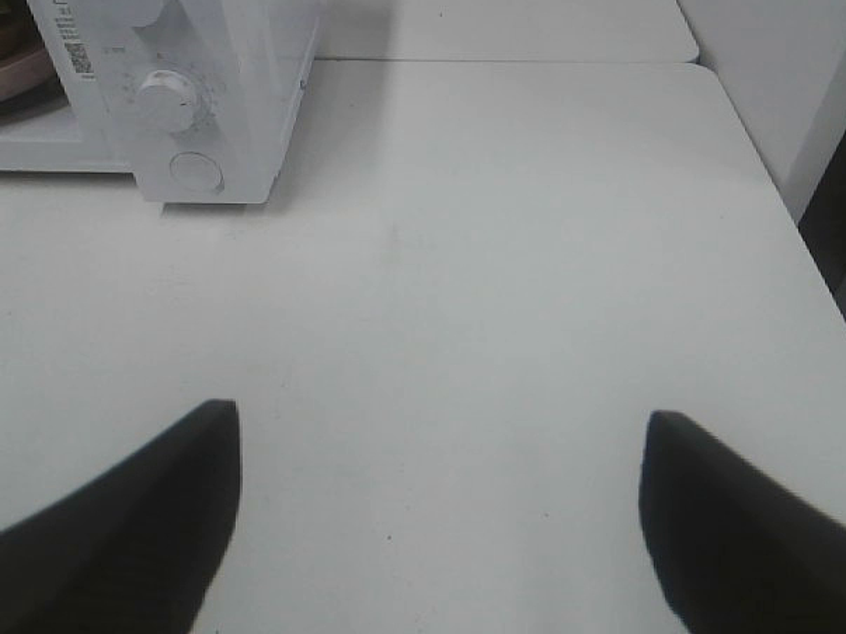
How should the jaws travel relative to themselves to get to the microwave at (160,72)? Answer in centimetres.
It needs 17.2 cm to the left, 3.1 cm up and 36.0 cm forward.

